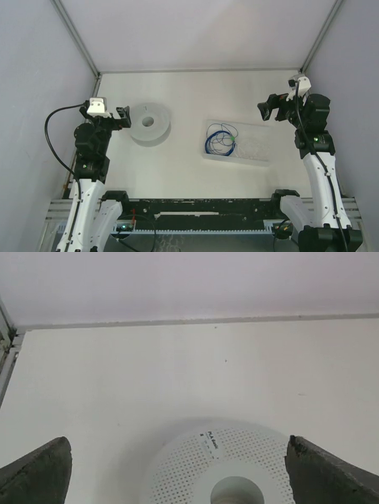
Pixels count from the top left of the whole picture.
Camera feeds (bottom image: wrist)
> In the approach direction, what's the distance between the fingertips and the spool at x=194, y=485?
about 9.3 centimetres
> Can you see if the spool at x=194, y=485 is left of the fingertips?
nope
